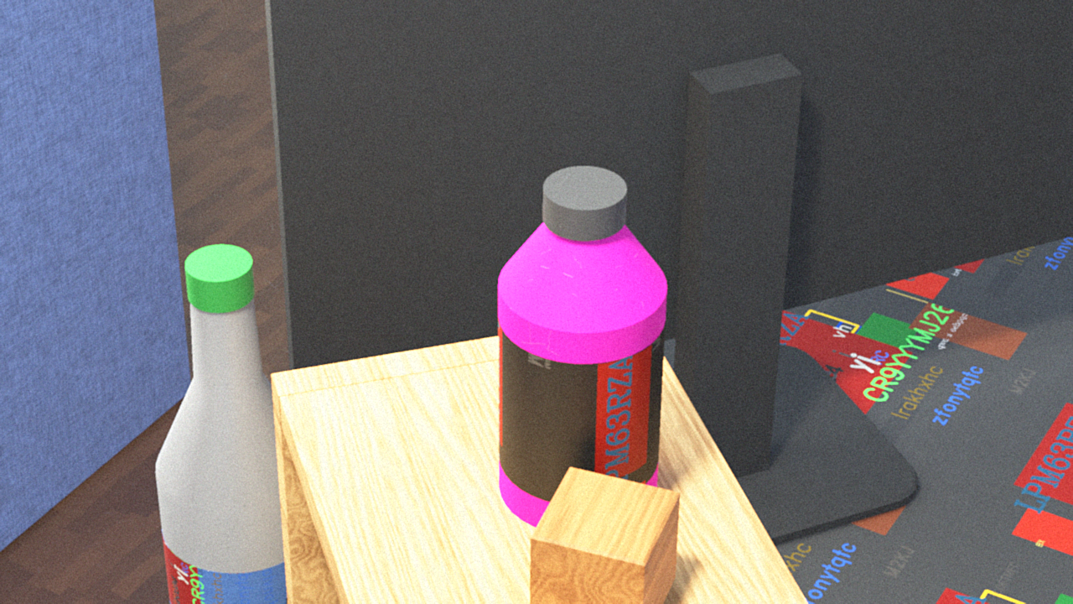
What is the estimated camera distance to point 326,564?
993 mm

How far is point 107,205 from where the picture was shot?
8.430 feet

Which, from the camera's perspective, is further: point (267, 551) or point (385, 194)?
point (385, 194)

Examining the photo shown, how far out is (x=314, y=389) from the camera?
0.94m

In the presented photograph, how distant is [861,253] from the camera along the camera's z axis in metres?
1.34

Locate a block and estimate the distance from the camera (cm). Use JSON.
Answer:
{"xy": [604, 543], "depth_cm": 79.7}

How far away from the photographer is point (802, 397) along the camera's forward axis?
142.3cm

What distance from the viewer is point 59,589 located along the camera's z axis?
100.00 inches

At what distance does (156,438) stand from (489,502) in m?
1.94

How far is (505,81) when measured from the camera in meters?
1.17

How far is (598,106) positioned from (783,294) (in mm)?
173

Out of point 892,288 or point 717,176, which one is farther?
point 892,288

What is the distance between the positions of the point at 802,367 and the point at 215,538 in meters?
0.51

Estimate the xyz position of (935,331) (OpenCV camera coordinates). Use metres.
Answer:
(0.263, 0.020, 1.500)

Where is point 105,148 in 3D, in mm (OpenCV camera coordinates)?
(-481, -171, 2534)

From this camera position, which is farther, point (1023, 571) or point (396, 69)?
point (1023, 571)

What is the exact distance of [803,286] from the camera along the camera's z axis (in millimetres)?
1332

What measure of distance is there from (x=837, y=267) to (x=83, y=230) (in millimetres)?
1390
